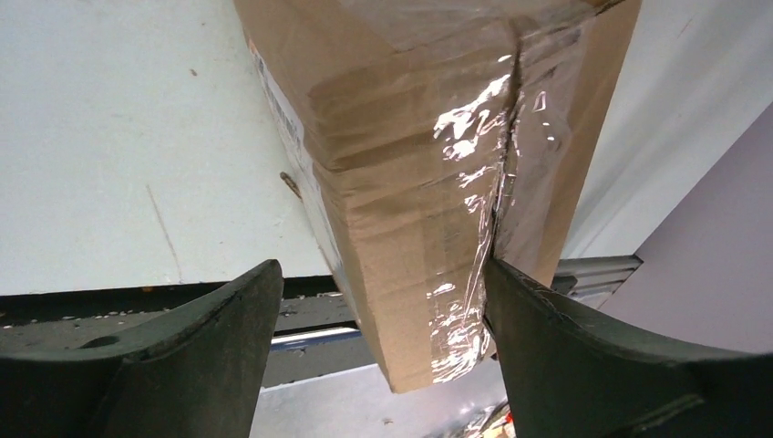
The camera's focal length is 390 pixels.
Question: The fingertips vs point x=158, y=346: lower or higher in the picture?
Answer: higher

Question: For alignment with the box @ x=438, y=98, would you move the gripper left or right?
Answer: right

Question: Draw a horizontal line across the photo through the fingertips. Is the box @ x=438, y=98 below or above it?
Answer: above

